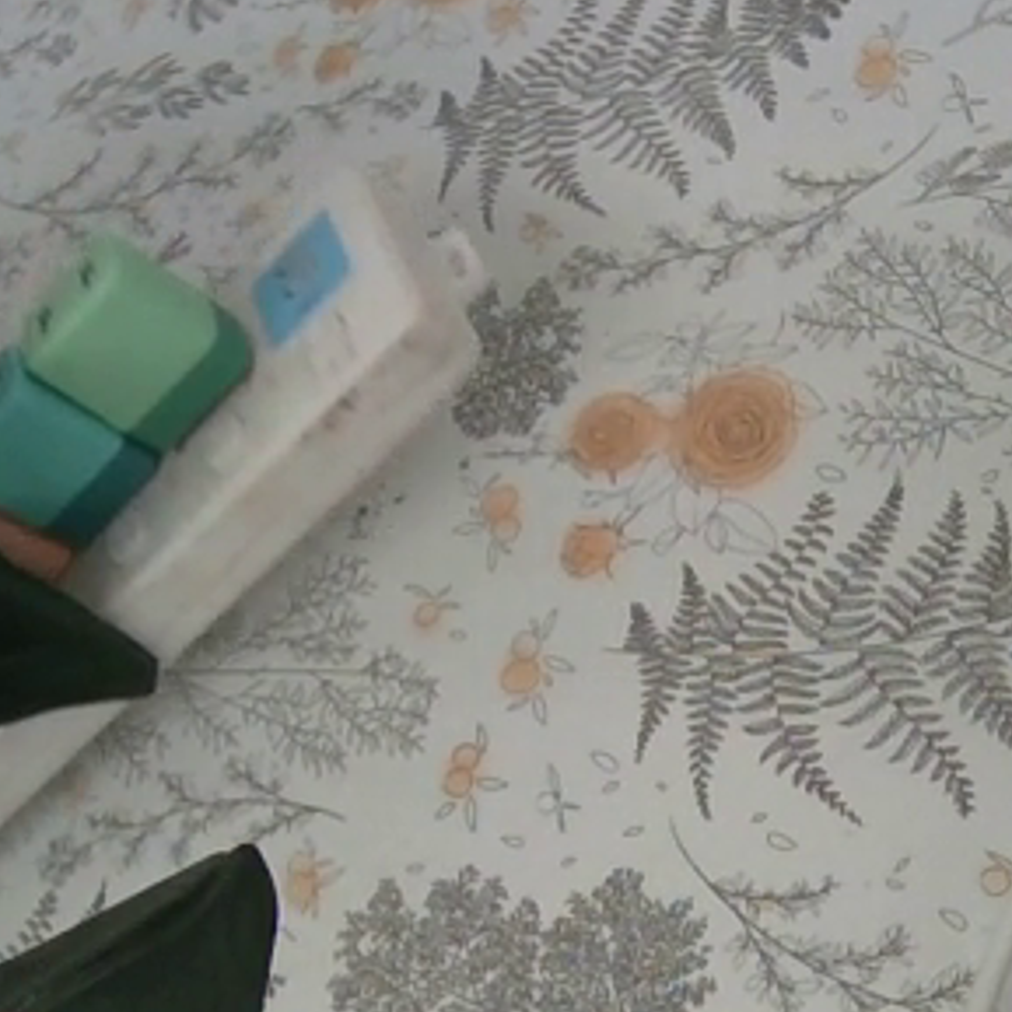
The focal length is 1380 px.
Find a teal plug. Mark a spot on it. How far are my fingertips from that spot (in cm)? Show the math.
Where the fingertips would meet: pixel (684, 893), depth ≈ 14.9 cm
Teal plug: pixel (120, 337), depth ≈ 36.9 cm
Forward = object depth − fingertip depth = 36.9 − 14.9 = 22.0 cm
Right of the fingertips ≈ -15.4 cm
Down from the fingertips ≈ -12.1 cm
Total distance = √(forward² + right² + down²) = √(22.0² + (-15.4)² + (-12.1)²) = 29.5 cm
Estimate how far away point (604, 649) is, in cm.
41.3
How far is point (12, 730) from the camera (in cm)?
42.4
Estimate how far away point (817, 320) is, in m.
0.421
